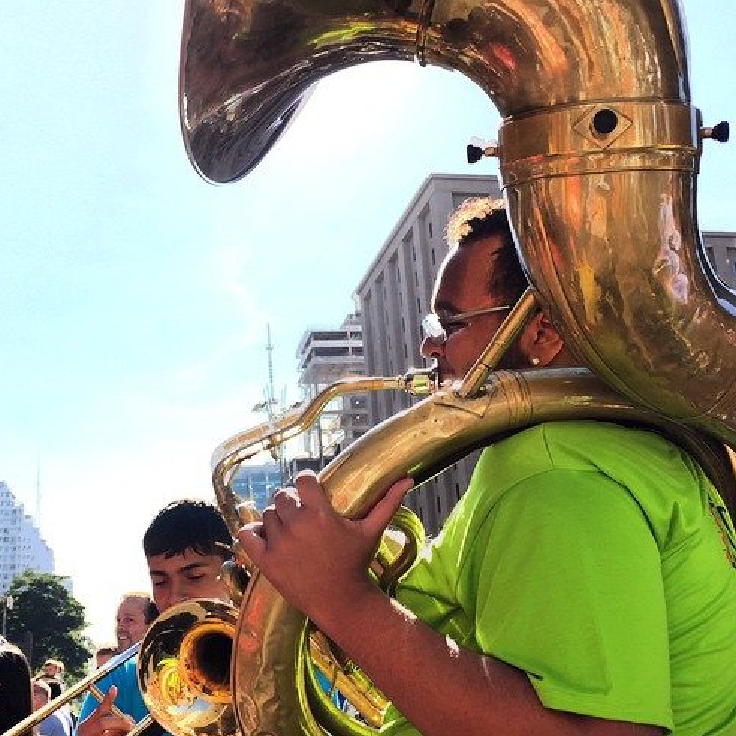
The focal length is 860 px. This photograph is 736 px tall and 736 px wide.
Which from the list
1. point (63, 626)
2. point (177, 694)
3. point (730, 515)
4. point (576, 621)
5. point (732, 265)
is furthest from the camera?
point (63, 626)

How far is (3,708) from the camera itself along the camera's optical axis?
3914 mm

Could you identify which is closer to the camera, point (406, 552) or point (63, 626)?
point (406, 552)

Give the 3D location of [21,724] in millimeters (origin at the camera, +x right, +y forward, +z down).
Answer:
(-806, 1995, 830)

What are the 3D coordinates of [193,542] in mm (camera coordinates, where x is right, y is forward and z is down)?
(-581, 2859, 581)

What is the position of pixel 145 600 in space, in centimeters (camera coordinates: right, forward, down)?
(-158, 608, 165)

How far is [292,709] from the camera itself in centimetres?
149

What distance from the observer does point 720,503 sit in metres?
1.42

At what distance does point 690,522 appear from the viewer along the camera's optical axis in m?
1.27

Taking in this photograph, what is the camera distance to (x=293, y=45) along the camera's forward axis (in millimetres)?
1344

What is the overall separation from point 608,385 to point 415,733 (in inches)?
23.8

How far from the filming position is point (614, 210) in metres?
1.13

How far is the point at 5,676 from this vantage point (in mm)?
3900

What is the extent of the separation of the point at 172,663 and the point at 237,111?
50.3 inches

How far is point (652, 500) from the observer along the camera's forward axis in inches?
48.2

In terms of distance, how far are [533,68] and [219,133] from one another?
21.3 inches

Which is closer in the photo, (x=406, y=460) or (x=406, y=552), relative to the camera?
(x=406, y=460)

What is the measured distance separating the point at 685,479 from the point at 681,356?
0.85 feet

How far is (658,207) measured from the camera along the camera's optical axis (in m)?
1.14

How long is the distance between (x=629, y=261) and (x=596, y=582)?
16.3 inches

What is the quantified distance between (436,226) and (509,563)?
129 ft

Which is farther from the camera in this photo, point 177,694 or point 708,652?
point 177,694

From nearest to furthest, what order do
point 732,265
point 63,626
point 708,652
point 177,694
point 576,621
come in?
point 576,621 < point 708,652 < point 177,694 < point 732,265 < point 63,626
